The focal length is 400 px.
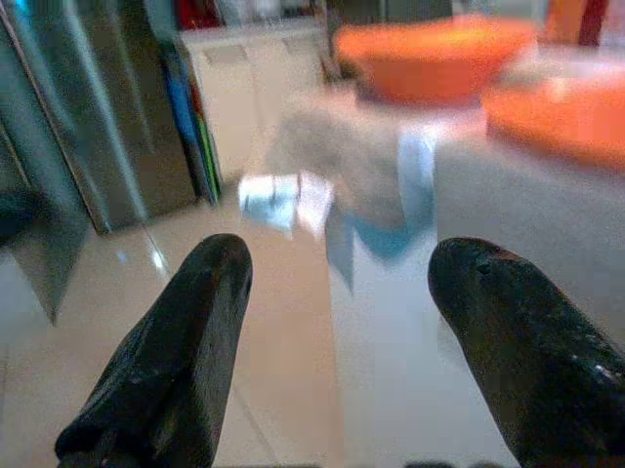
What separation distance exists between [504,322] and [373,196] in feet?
0.966

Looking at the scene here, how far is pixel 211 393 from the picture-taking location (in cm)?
7.1

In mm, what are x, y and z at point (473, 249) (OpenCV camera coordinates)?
(37, 5, 90)

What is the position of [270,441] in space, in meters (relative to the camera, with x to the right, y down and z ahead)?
(-0.094, 0.486, 0.897)

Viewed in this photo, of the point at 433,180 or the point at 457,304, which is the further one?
the point at 433,180

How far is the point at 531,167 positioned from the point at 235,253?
0.208 metres

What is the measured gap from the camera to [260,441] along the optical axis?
2.954ft

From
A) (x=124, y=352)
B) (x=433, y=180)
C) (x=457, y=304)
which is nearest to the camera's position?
(x=124, y=352)

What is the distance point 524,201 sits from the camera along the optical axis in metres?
0.239

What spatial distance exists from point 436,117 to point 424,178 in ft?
0.257

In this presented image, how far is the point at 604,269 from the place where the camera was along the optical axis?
211mm

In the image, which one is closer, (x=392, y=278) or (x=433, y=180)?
(x=433, y=180)

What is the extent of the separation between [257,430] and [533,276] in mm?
984

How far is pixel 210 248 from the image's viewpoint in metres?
0.091

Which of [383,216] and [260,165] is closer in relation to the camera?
[383,216]

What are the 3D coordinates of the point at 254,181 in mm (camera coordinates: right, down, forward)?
(-72, -59, 495)

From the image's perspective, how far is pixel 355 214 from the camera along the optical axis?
390 millimetres

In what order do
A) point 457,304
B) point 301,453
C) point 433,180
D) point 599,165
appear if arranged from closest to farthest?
point 457,304
point 599,165
point 433,180
point 301,453

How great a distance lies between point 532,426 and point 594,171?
0.192 meters

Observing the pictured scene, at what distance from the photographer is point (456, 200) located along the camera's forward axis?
29.0 cm

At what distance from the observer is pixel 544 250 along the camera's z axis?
23.9 cm

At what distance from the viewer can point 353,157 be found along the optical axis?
0.373 meters

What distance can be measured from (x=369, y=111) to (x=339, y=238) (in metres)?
0.165
